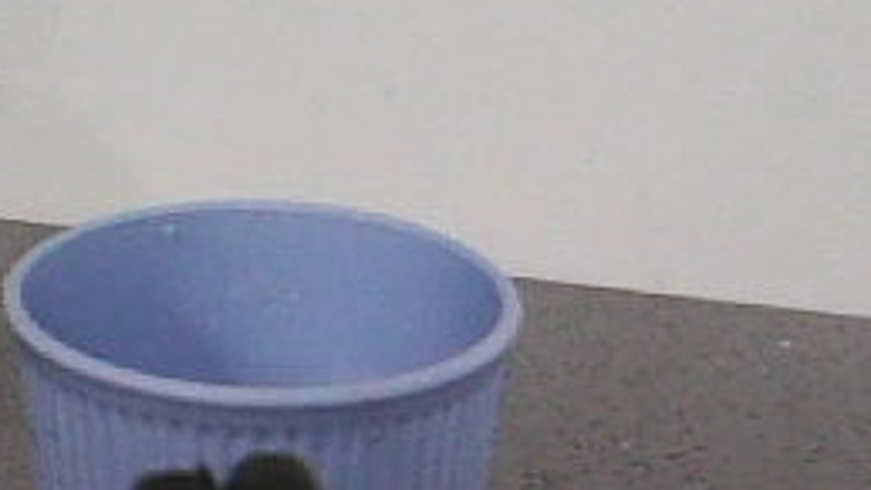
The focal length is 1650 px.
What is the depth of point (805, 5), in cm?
51.6
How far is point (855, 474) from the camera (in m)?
0.435
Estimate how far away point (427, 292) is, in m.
0.288
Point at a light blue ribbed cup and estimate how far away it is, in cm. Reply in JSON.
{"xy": [210, 332], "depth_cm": 30.5}
